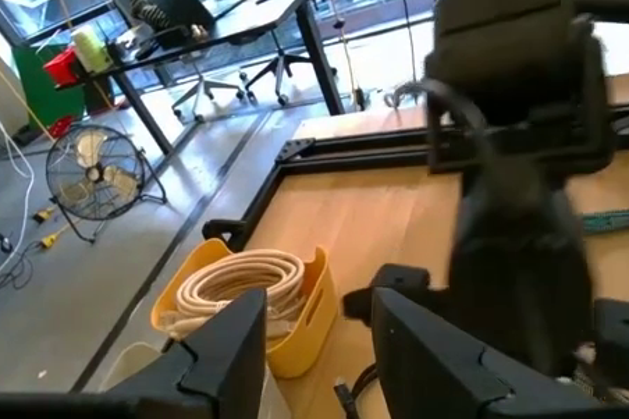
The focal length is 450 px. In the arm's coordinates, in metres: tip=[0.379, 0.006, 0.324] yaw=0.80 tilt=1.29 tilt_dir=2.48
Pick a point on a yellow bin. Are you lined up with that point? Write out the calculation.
Yellow bin: at (291, 357)
Going straight down, the gripper lands: below the picture
Offset right in the picture ≈ -0.100 m
Offset up in the picture ≈ 0.212 m
Picture right, in the arm's axes = (cos(yaw), sin(yaw)) = (cos(0.80), sin(0.80)) = (0.697, 0.717)
Picture up, in the arm's axes = (-sin(yaw), cos(yaw)) = (-0.717, 0.697)
Move = offset right × picture right + offset up × picture up = -0.100 × (0.697, 0.717) + 0.212 × (-0.717, 0.697) = (-0.222, 0.076) m
New position = tip + move = (0.379, 0.006) + (-0.222, 0.076) = (0.157, 0.082) m
Distance to move = √((-0.222)² + 0.076²) = 0.235 m
Lined up (within 0.02 m)? 0.235 ≥ 0.02, so no
